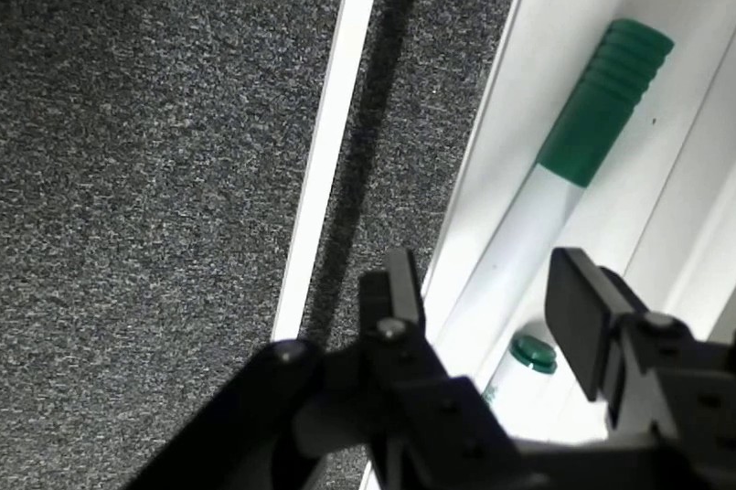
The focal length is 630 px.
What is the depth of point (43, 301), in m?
0.818
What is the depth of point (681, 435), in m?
0.094
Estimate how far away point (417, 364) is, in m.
0.117
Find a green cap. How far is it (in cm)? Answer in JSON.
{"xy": [634, 48], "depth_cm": 16.8}
